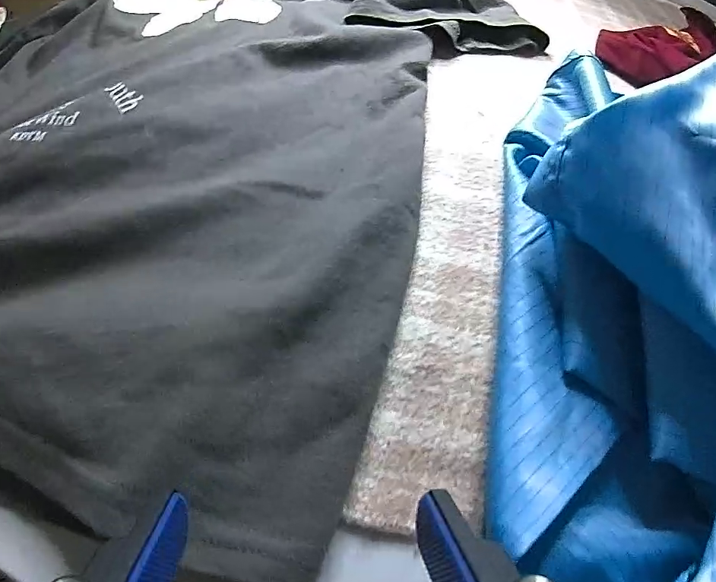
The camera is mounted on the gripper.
Camera-to-point column 371, row 374 range (centimetres)?
=> 16.1 cm
How far would I have to move to get from point column 372, row 484 to point column 371, row 374 in a straight line (centimetres)?
=> 3.8 cm
Distance of point column 387, row 225 from the lens (centimetres)?
=> 19.9 cm
How far apart, point to point, are point column 607, row 221 and point column 182, row 303 (centimetres)?
=> 15.9 cm
How far is point column 182, row 303 from where the picture was taken (centimetres)?
=> 17.3 cm
Can you tell how far point column 265, row 495 is from the camera (centimetres)?
=> 13.4 cm
At what distance from the camera does point column 654, row 564 appear (centimetres)?
=> 10.8 cm
What distance is there between point column 265, row 495 and point column 654, row 564 (centimetres)?
=> 13.1 cm
